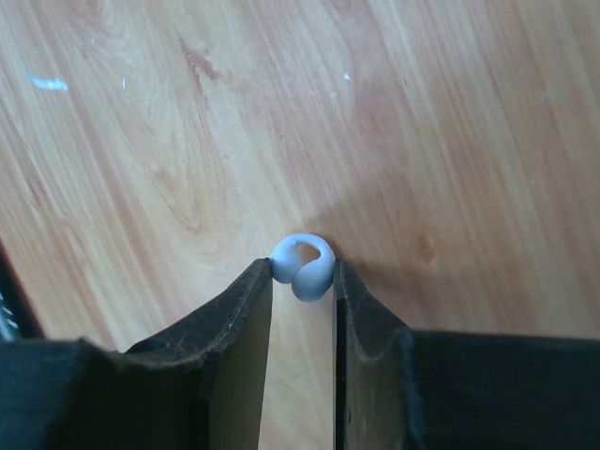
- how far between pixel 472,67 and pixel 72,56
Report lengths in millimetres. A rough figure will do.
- Roughly 178 mm
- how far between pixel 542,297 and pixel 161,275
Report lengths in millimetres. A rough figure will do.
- Roughly 165 mm
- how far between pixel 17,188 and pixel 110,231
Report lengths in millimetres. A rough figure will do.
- Roughly 81 mm
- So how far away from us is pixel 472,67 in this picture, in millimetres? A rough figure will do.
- Roughly 114 mm
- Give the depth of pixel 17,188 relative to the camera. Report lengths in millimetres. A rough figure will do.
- Roughly 244 mm
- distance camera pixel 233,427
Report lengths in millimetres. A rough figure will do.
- Roughly 89 mm
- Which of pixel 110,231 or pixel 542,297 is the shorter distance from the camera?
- Pixel 542,297
